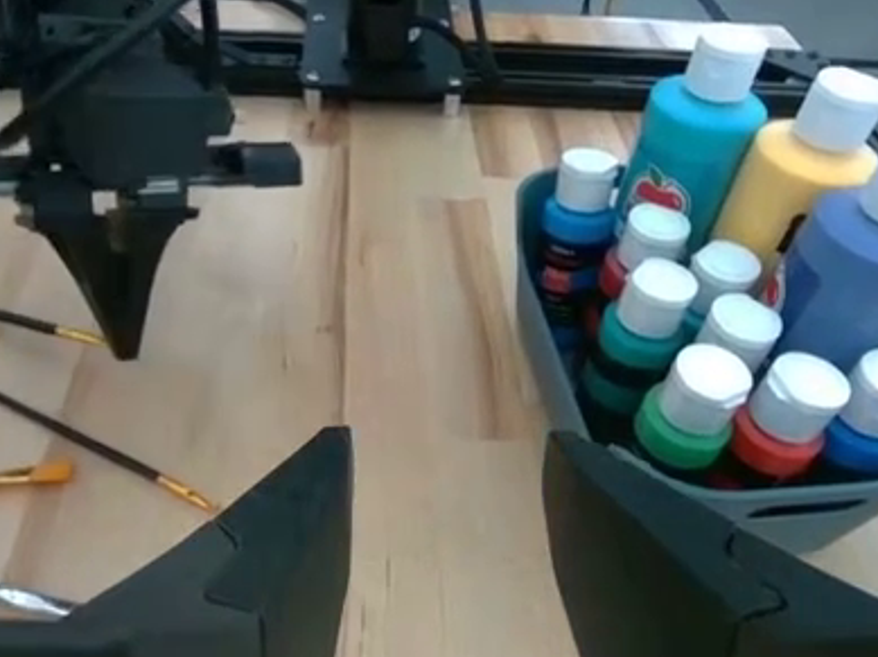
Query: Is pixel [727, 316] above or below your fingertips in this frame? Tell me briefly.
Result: In the frame, pixel [727, 316] is above the fingertips.
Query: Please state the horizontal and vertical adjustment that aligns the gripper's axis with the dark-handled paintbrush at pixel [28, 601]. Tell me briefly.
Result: About 157 millimeters left and 130 millimeters down.
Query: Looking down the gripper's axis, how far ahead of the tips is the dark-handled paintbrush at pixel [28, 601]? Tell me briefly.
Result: Close to 146 millimeters.
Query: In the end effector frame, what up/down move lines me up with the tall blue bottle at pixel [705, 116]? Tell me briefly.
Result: A correction of 53 millimeters up.
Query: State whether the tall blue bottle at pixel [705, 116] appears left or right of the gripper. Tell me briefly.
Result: Hmm, right.
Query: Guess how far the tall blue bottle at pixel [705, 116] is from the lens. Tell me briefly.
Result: Somewhere near 303 millimeters.
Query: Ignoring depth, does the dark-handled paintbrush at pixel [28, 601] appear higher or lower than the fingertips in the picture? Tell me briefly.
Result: In the picture, the dark-handled paintbrush at pixel [28, 601] appears lower than the fingertips.
